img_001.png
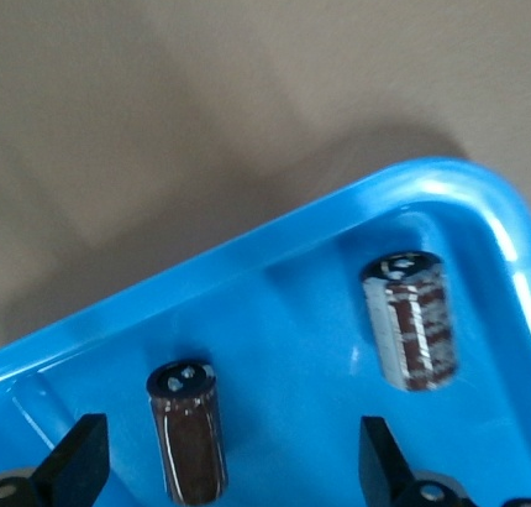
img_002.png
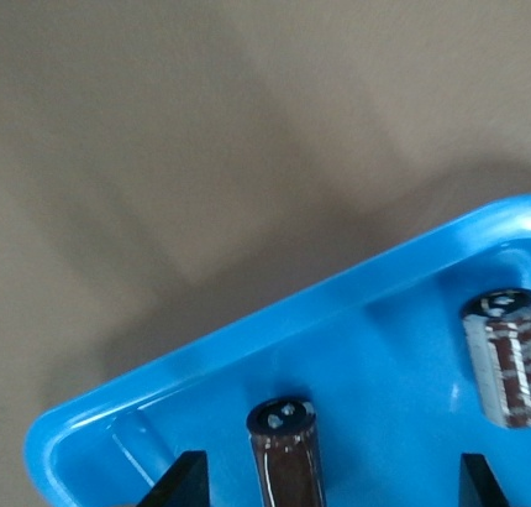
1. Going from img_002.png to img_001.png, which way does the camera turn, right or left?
Right
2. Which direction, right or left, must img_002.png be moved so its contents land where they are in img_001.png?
Left
